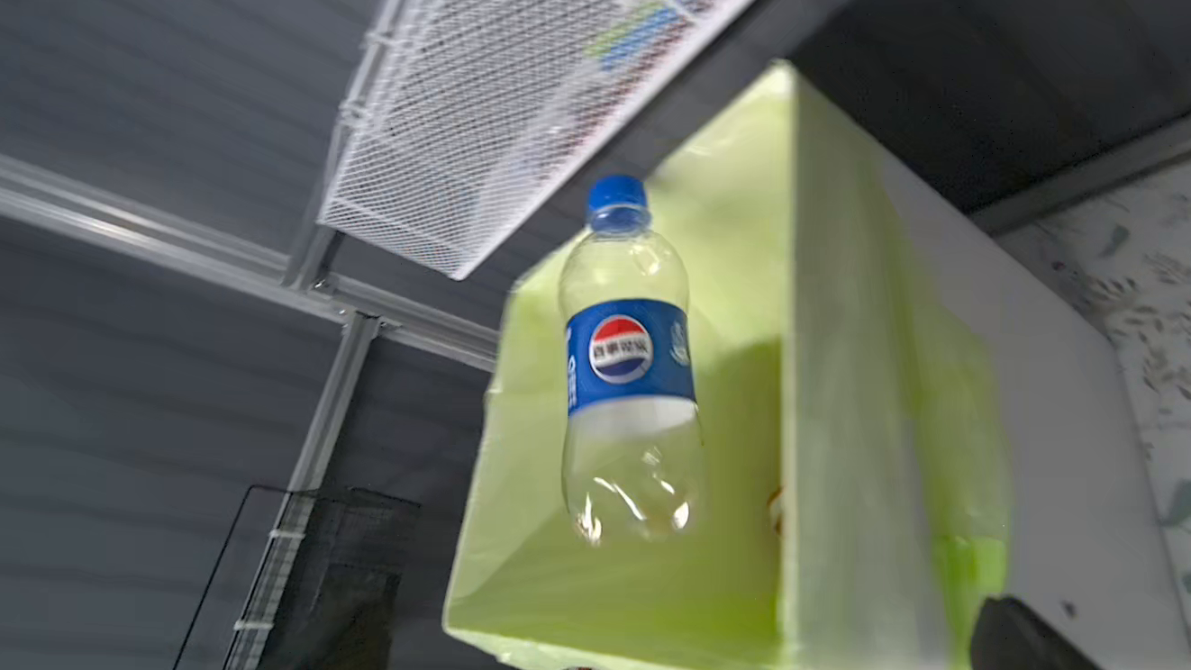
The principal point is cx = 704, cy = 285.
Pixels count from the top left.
Give three numbers, x, y, z, in centimeters: the position of the white-sleeved bottle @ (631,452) relative to the camera, with axes x right, y down, z forward.
(-2.2, 6.9, 26.6)
